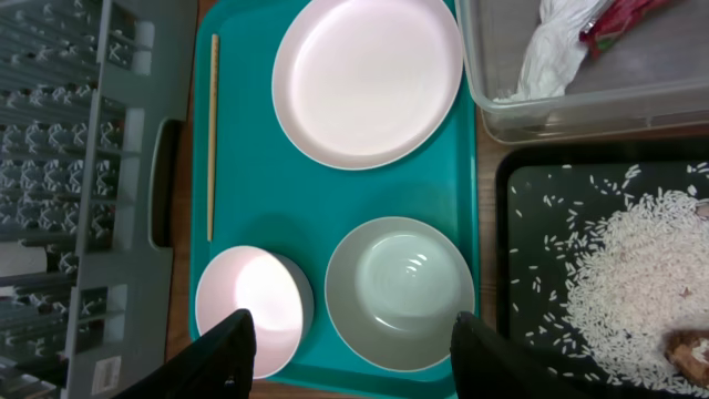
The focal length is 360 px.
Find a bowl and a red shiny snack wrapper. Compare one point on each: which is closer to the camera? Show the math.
Bowl: pixel (252, 280), depth ≈ 37.0 cm
Red shiny snack wrapper: pixel (626, 21), depth ≈ 25.5 cm
Depths: 25.5 < 37.0
Answer: red shiny snack wrapper
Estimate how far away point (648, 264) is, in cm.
25.6
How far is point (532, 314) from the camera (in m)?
0.29
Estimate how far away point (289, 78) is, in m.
0.37
